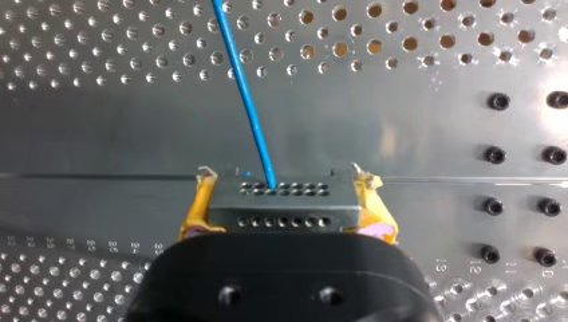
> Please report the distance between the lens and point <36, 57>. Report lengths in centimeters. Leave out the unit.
31.7
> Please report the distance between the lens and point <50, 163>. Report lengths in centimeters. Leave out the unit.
33.3
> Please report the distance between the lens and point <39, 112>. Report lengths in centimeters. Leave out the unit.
32.7
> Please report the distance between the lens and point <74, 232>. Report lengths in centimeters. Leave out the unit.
33.1
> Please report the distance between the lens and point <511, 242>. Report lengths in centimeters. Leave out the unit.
24.2
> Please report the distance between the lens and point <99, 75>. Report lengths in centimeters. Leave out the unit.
30.5
